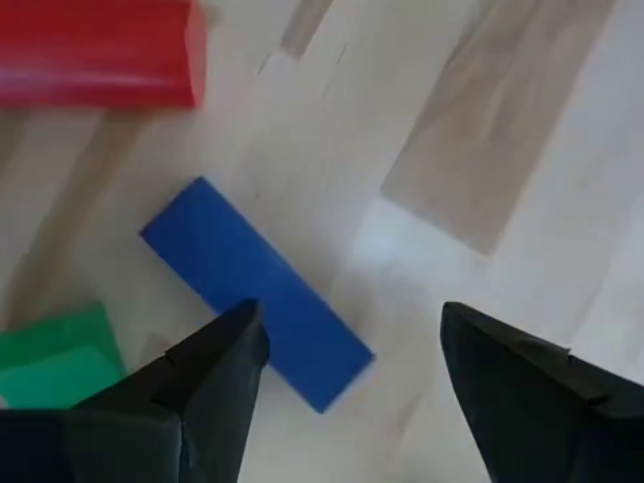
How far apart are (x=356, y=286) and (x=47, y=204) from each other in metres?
0.100

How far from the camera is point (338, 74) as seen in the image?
0.147m

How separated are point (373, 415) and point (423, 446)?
0.022 m

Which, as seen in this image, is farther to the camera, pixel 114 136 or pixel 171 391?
pixel 114 136

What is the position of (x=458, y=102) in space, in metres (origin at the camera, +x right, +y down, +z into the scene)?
(0.048, -0.049, 0.155)

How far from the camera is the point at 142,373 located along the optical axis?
68 mm

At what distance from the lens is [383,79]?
0.150 m

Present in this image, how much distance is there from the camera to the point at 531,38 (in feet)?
0.527

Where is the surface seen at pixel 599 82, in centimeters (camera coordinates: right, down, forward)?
(10.5, -6.0, 16.6)

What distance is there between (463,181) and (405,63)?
0.150ft

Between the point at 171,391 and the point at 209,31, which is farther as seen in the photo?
the point at 209,31

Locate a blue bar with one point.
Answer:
[258,291]

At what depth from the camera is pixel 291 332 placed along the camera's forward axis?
0.129 metres

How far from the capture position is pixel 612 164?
0.546 feet

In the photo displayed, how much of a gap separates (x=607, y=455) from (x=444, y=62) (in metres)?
0.134

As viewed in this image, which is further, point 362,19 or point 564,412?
point 362,19

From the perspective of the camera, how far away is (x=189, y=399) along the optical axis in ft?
0.197

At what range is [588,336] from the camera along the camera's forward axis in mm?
164
